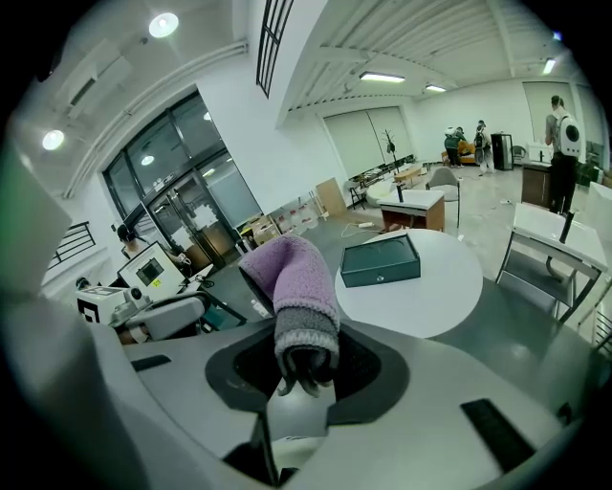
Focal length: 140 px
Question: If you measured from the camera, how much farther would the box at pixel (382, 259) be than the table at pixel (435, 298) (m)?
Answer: 0.1

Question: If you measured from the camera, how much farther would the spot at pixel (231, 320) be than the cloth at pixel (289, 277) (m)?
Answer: 1.4

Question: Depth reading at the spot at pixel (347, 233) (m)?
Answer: 2.2

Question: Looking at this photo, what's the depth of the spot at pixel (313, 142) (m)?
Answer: 2.9

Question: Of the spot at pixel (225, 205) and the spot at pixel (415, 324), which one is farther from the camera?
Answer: spot at pixel (225, 205)

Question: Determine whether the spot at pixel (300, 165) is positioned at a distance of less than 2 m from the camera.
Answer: Nope.

